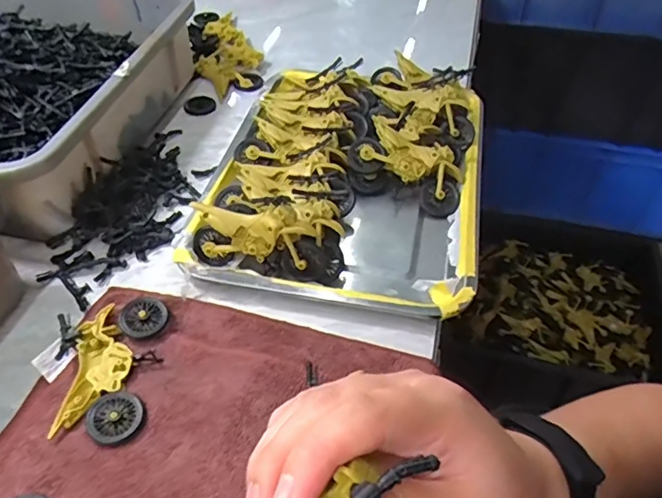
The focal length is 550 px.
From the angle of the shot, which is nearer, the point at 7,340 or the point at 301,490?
the point at 301,490

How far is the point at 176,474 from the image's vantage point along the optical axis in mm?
362

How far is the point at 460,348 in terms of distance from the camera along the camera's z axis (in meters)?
1.101

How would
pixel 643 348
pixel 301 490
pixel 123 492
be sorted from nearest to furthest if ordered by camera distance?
1. pixel 301 490
2. pixel 123 492
3. pixel 643 348

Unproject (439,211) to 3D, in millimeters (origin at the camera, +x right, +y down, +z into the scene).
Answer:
(107, -37, 535)

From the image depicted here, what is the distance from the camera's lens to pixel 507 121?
1.385 meters

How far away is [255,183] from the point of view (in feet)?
1.629

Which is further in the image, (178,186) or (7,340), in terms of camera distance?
(178,186)

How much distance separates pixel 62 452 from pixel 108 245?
196 mm

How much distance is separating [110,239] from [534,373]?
2.896ft

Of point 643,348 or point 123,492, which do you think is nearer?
point 123,492

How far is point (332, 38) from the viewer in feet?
2.702

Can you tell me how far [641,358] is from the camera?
112.3 centimetres

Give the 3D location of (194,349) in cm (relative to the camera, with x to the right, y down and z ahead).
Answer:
(-10.5, 7.8, 42.2)

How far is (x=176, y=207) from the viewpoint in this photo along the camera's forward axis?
0.546m

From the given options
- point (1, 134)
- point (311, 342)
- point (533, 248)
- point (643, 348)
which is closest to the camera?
point (311, 342)

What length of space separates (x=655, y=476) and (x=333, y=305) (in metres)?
0.249

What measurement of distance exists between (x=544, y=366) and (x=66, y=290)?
0.932 metres

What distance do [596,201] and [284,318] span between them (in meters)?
1.117

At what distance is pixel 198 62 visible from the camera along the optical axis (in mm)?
716

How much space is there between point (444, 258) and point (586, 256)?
3.127ft

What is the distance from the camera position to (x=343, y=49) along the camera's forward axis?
2.523ft

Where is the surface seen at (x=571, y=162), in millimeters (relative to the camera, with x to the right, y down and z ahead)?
(538, -193, 1224)
